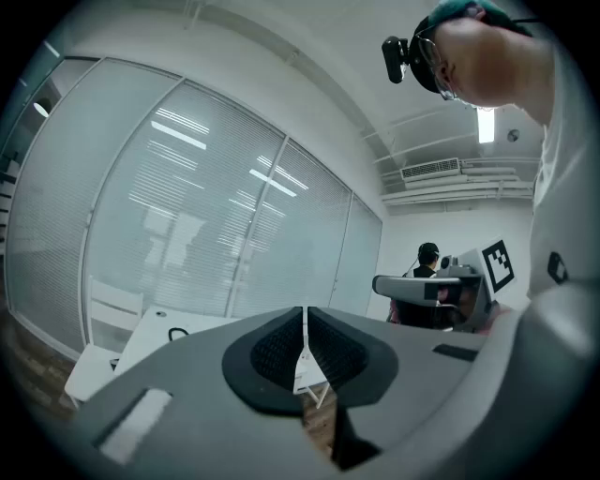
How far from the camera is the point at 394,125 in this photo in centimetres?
132.6

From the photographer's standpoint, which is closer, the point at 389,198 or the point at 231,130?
the point at 231,130

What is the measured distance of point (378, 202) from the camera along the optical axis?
2.099m

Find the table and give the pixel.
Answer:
(150, 336)

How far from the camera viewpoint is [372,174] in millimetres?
2004

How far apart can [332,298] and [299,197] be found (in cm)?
115.2

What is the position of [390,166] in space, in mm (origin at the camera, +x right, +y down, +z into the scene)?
(1608, -1315, 2131)

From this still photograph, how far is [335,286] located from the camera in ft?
5.049

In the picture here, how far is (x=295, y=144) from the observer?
3.891 ft

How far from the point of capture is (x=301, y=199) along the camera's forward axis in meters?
1.260

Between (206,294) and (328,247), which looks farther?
(328,247)

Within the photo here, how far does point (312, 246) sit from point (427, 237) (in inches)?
76.79

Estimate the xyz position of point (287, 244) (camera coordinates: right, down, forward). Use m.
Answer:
(-0.115, 0.041, 1.186)

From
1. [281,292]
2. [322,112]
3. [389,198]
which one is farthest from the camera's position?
[389,198]

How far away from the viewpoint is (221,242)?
35.10 inches

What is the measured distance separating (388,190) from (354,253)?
1548 mm

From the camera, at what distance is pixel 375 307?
6.553ft

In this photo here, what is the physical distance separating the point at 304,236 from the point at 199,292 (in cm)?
94.1
